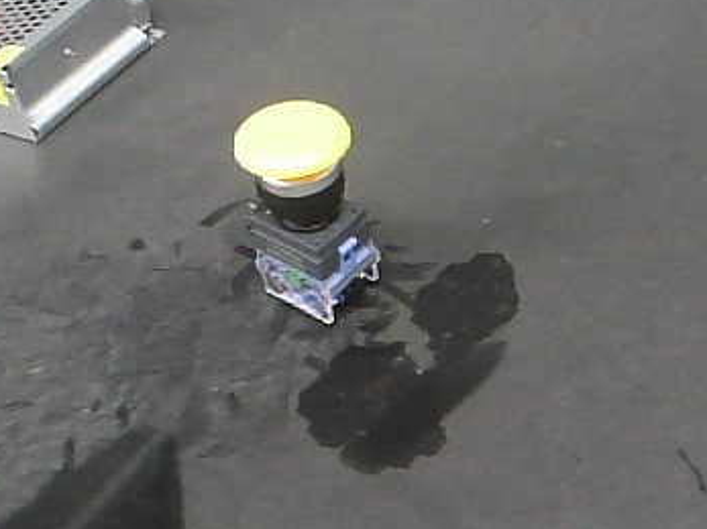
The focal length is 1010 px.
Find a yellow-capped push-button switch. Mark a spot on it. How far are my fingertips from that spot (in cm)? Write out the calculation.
Where the fingertips would meet: at (496, 498), depth ≈ 12.0 cm
Yellow-capped push-button switch: at (294, 141), depth ≈ 33.4 cm
Ahead = object depth - fingertip depth = 33.4 - 12.0 = 21.4 cm
Right of the fingertips ≈ -6.7 cm
Down from the fingertips ≈ -6.5 cm
Total distance = √(ahead² + right² + down²) = √(21.4² + (-6.7)² + (-6.5)²) = 23.3 cm
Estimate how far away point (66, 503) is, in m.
0.096
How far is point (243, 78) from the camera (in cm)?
49.3
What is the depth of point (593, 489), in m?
0.324
